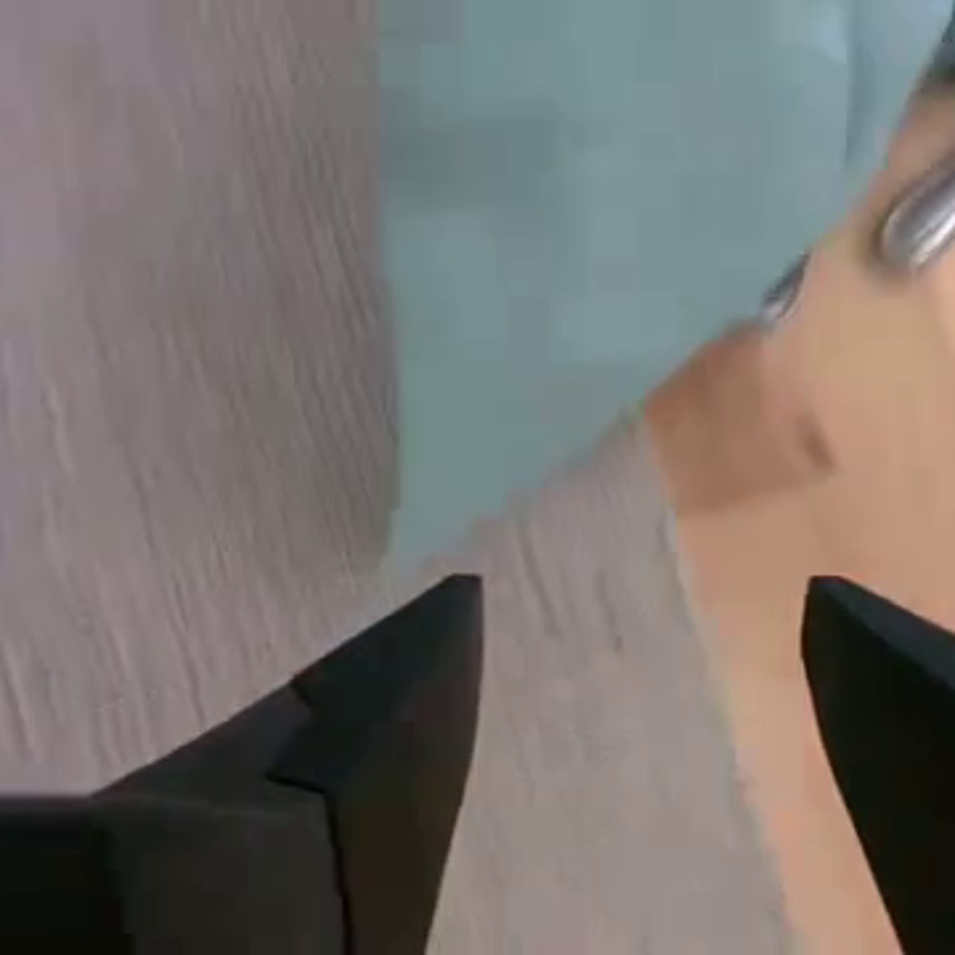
Q1. Does the left half of the photo contain less or more of the silver utensil at (943, 202) than the right half?
A1. less

Q2. Suppose a half-photo thumbnail must include the silver utensil at (943, 202). Which half, left or right, should it show?
A2. right

